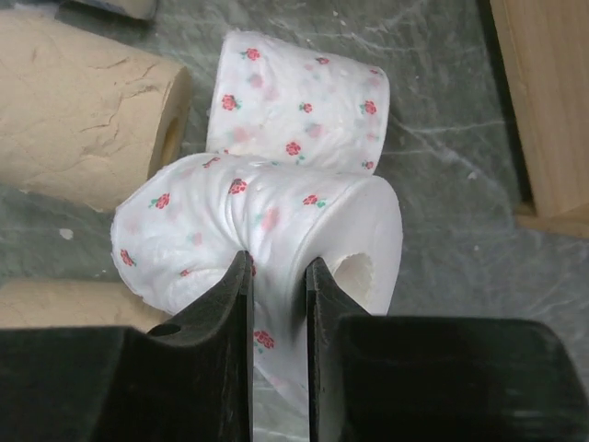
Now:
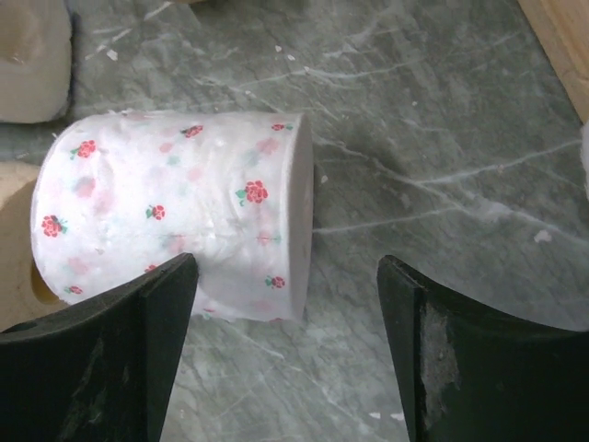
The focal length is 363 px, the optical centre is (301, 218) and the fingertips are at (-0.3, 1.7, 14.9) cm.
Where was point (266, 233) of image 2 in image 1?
[372, 133]
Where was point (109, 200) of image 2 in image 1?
[274, 93]
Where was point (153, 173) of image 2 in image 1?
[303, 82]
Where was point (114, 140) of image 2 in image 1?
[271, 53]
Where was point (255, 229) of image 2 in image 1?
[367, 130]
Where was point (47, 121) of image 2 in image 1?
[143, 19]
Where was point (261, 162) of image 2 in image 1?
[372, 90]
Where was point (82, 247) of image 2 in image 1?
[249, 121]
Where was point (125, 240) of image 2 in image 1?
[281, 122]
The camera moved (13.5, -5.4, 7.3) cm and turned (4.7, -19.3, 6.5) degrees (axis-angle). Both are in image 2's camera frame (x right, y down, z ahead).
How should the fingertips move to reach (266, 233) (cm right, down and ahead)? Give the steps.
Same point in image 1: (372, 133)
Lens distortion: small
Without the rotation = (372, 133) rotated by (-4.7, 19.3, -6.5) degrees = (500, 139)
Shift in x = 500 − 266 = 234 px
Pixels from centre = 500 − 301 = 199 px
Depth = (focal length × move right − pixels from centre × move ahead) / shift = (363 × 13.5 − 199 × 7.3) / 234 = (4900.5 − 1452.7) / 234 = 3447.8 / 234 = 14.7 cm
Right of the camera = (x − centre x) × depth / focal length = (266 − 301) × 14.7 / 363 = -1.4 cm
Down from the camera = (y − centre y) × depth / focal length = (233 − 218) × 14.7 / 363 = 0.6 cm
Offset = (right, down, depth) − fingertips = (-1.4, 0.6, 14.7) − (-0.3, 1.7, 14.9) = (-1.1, -1.1, -0.2) cm
Would closing now pinch that exact spot? maybe
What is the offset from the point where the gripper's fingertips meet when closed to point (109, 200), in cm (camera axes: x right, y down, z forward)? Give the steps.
Same point in image 1: (274, 93)
Lens distortion: small
Without the rotation = (274, 93) rotated by (-4.7, 19.3, -6.5) degrees = (385, 120)
Shift in x = 385 − 109 = 276 px
Pixels from centre = 385 − 301 = 84 px
Depth = (focal length × move right − pixels from centre × move ahead) / shift = (363 × 13.5 − 84 × 7.3) / 276 = (4900.5 − 613.2) / 276 = 4287.3 / 276 = 15.5 cm
Right of the camera = (x − centre x) × depth / focal length = (109 − 301) × 15.5 / 363 = -8.2 cm
Down from the camera = (y − centre y) × depth / focal length = (200 − 218) × 15.5 / 363 = -0.8 cm
Offset = (right, down, depth) − fingertips = (-8.2, -0.8, 15.5) − (-0.3, 1.7, 14.9) = (-7.9, -2.5, 0.6) cm
Would closing now pinch that exact spot? no
